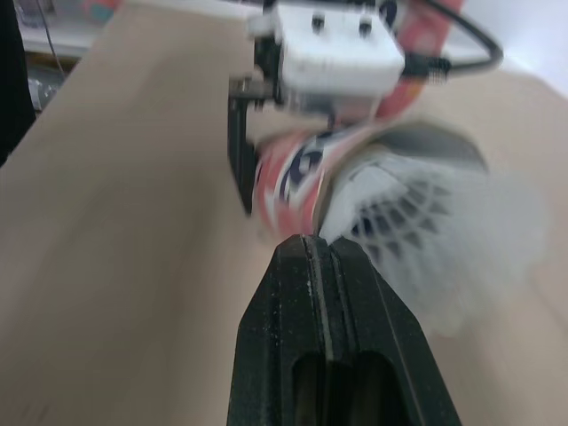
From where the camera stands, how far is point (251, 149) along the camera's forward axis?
0.209 meters

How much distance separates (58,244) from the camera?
7.97 inches

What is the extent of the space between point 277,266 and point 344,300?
0.050ft

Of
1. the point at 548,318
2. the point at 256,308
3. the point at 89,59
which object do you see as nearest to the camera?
the point at 256,308

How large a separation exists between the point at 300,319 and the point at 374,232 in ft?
0.279

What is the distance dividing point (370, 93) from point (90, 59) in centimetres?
34.9

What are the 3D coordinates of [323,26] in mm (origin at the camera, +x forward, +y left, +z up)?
(139, -15, 75)

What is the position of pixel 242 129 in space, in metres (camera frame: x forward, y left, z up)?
(0.205, 0.025, 0.050)

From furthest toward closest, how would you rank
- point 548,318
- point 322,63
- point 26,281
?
point 548,318 → point 26,281 → point 322,63

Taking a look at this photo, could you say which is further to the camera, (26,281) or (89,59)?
(89,59)

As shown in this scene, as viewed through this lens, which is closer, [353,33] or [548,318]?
[353,33]

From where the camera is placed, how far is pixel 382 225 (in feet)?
0.457

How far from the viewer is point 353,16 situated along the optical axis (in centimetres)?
14.5

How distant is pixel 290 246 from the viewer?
78mm

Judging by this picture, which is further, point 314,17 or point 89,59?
point 89,59

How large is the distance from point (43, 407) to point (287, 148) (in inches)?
5.97

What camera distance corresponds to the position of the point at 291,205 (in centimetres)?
14.4

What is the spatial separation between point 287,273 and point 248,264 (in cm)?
15.3

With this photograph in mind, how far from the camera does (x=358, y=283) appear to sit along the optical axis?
0.067m

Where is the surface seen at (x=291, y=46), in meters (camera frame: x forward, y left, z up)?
(0.129, -0.002, 0.062)

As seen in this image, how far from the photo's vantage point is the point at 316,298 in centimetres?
6.4

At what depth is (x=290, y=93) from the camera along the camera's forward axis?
14.0 cm
